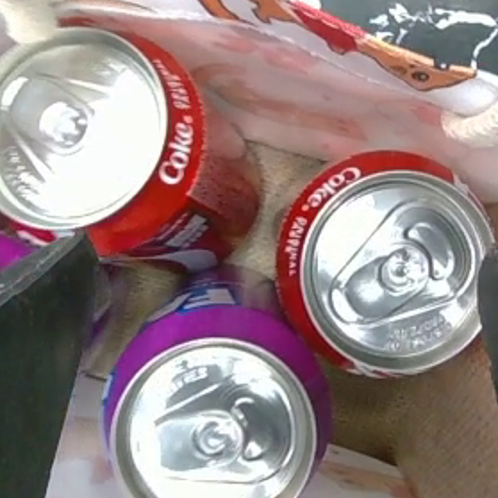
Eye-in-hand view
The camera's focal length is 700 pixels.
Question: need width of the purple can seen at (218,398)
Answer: 60mm

